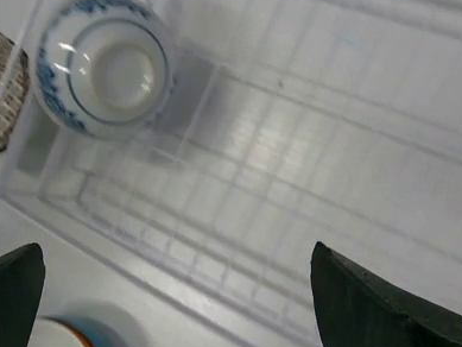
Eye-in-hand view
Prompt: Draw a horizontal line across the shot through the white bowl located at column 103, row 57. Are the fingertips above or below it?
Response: below

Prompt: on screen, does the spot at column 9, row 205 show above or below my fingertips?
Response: above

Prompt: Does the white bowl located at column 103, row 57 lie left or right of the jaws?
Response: left

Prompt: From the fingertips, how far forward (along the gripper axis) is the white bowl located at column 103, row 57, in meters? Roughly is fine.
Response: 0.20

